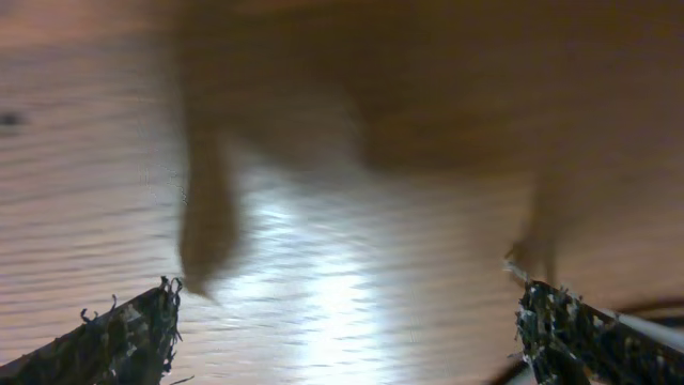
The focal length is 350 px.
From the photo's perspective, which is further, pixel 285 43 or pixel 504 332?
pixel 504 332

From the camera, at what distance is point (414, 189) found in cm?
9.1

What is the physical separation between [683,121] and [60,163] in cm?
15.5

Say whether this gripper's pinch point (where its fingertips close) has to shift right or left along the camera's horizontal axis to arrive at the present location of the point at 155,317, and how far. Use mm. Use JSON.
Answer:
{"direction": "left", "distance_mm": 45}

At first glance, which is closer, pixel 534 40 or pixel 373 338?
pixel 534 40

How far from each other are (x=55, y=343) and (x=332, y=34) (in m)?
0.081

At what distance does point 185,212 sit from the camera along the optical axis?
0.312 feet

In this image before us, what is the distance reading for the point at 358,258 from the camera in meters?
0.101

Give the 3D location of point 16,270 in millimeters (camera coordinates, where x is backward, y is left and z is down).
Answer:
(-104, 98, 24)

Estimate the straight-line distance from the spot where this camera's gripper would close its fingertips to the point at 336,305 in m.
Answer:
0.014

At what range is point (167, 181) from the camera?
91 mm

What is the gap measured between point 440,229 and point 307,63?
56 millimetres

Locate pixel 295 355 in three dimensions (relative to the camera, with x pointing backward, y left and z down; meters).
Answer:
(-0.118, 0.015, 0.056)

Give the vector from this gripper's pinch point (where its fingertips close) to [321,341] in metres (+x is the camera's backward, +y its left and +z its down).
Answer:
(-0.020, 0.006, 0.015)

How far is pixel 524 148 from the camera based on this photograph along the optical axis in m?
0.086

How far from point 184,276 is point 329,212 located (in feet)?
0.162

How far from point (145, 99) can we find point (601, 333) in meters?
0.111

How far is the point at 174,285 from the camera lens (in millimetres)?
106

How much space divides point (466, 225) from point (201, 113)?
0.075m

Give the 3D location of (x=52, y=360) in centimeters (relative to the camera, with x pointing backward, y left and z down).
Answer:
(-5.7, 4.8, 2.8)

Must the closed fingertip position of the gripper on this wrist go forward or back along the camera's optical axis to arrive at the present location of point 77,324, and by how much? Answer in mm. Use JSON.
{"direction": "forward", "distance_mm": 18}

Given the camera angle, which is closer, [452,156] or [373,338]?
[452,156]

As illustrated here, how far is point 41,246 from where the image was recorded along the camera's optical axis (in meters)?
0.100

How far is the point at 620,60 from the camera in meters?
0.077

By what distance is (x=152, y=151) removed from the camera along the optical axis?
3.45 inches
